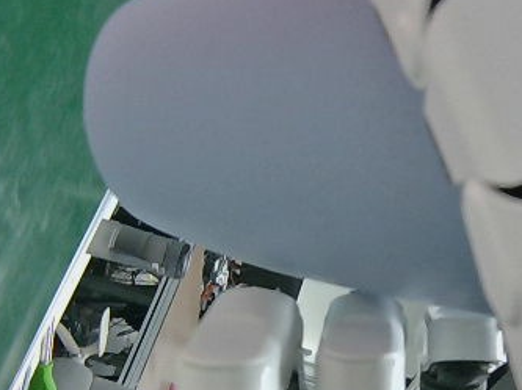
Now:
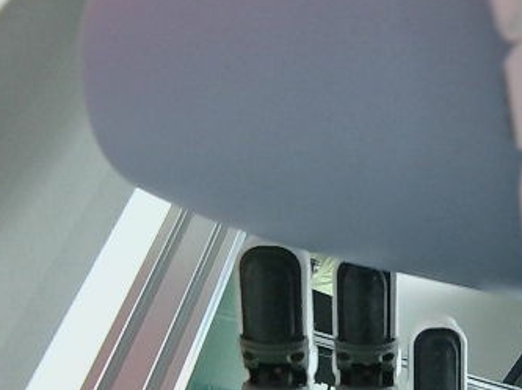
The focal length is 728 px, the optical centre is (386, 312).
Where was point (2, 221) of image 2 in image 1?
out of view
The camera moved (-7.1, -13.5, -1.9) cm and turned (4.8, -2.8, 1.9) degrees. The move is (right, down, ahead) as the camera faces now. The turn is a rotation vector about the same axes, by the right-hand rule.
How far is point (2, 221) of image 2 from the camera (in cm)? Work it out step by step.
Same point in image 1: out of view, so can't triangulate
Depth by eye ~ 55.7 cm
